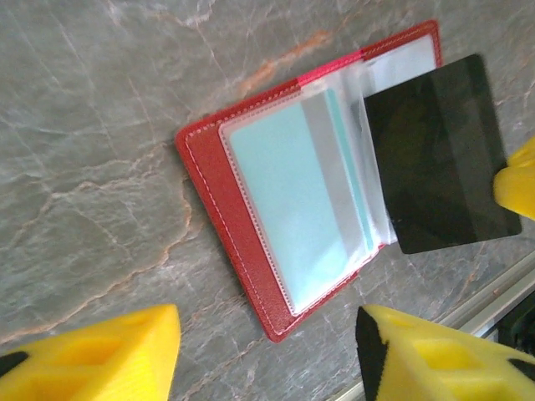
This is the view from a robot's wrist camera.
Q1. Which side of the black credit card located at x=439, y=154 would I tap, left or right as seen in the image, to move it closer to the teal card located at x=284, y=192?
A1. right

Q2. Which side of centre would the black credit card located at x=439, y=154 appear on in a copy of this photo wrongly mirrored left-to-right once, right or left?
A2. left

